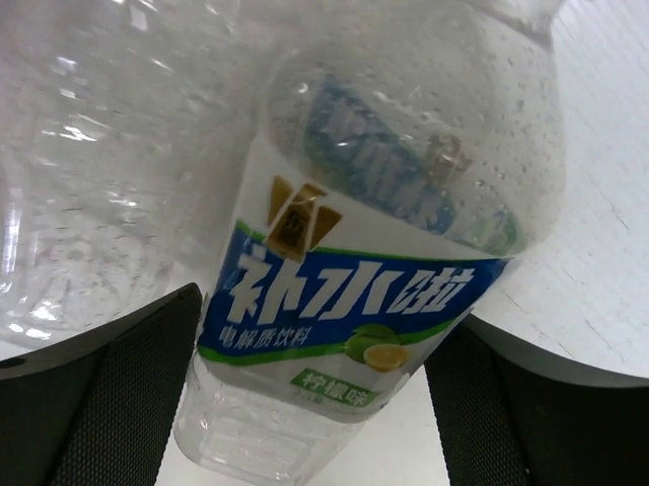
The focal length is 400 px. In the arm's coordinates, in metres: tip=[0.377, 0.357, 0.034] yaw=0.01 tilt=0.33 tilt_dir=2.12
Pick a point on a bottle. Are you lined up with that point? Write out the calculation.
Bottle: pixel (383, 86)
Going straight down, the gripper lands at: (307, 293)
Offset right in the image ≈ 0.022 m
Offset up in the image ≈ 0.073 m
Image right, in the arm's axes = (cos(yaw), sin(yaw)) = (cos(0.01), sin(0.01)) = (1.000, 0.010)
Image up, in the arm's axes = (-sin(yaw), cos(yaw)) = (-0.010, 1.000)
Move = offset right × image right + offset up × image up = 0.022 × (1.000, 0.010) + 0.073 × (-0.010, 1.000) = (0.021, 0.073) m
Goal = tip + move = (0.377, 0.357) + (0.021, 0.073) = (0.398, 0.430) m
Distance to move = √(0.021² + 0.073²) = 0.076 m
Lined up (within 0.02 m)? 0.076 ≥ 0.02, so no
